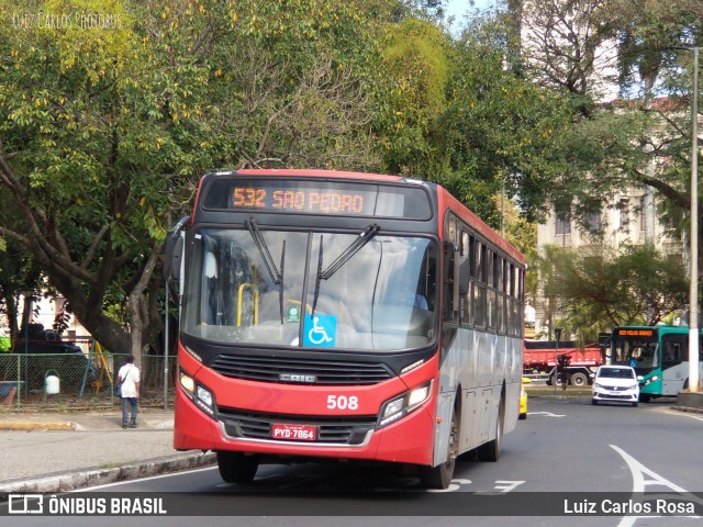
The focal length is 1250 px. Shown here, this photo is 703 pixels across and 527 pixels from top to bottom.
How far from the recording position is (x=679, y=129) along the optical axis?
43.2 metres

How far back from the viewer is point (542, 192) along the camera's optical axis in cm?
4003

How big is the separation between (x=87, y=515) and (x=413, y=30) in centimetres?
2660

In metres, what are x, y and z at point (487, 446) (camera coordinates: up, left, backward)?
(-2.74, -2.03, -18.80)

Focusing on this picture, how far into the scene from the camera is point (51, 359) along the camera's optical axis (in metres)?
27.4

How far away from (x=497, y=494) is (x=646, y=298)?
4938 centimetres

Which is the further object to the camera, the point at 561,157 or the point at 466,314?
the point at 561,157

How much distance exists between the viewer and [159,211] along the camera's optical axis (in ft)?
87.8

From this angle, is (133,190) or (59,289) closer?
(133,190)

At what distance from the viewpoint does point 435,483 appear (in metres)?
13.8

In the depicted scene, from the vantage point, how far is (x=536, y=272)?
6981cm

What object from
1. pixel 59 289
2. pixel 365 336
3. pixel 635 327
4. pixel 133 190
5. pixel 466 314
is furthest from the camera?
pixel 635 327

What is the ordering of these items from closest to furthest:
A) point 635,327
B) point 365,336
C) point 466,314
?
point 365,336, point 466,314, point 635,327

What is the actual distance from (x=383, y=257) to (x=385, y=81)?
18480mm

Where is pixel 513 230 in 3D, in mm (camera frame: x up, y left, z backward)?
(1989, -9618, -74438)

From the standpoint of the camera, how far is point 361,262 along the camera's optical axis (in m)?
12.4

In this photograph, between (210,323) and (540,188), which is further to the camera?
(540,188)

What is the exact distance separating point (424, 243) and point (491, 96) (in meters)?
25.6

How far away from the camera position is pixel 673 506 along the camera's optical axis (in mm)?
12812

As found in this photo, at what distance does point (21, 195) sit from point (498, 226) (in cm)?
1692

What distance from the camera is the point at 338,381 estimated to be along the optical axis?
39.3 feet

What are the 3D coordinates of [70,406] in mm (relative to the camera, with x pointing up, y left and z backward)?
(-3154, 6176, -27594)

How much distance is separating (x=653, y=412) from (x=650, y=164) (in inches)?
389
